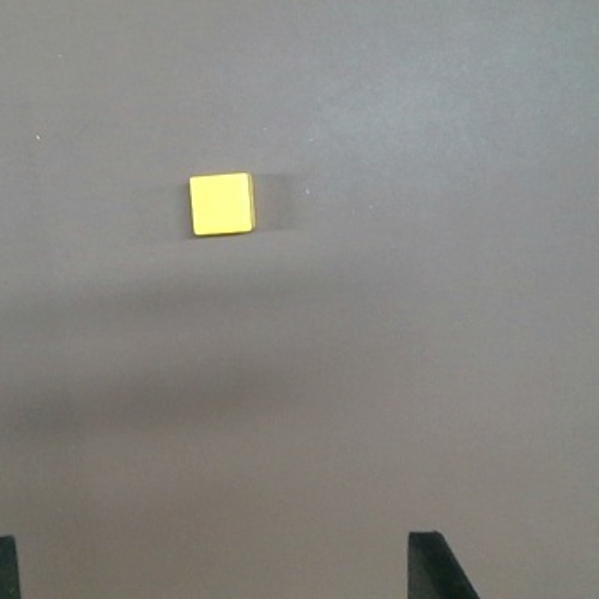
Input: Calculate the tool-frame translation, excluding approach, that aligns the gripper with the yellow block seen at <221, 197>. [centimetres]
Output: left: 1.7 centimetres / up: 10.4 centimetres
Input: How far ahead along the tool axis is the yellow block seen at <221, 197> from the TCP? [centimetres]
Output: 43.6 centimetres
